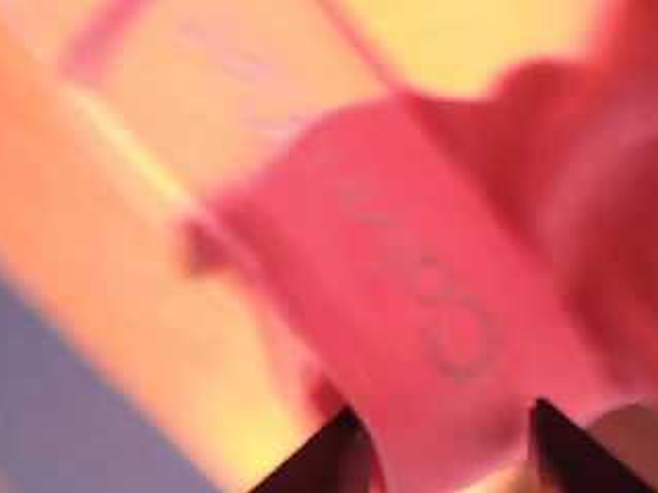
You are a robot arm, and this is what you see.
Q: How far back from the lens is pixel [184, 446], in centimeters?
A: about 20.7 cm
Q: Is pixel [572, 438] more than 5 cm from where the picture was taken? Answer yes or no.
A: yes
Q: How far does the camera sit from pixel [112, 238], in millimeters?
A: about 197 mm
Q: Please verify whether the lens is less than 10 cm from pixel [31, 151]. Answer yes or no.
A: no
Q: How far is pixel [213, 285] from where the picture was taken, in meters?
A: about 0.186 m
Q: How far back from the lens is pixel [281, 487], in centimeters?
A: about 10.4 cm
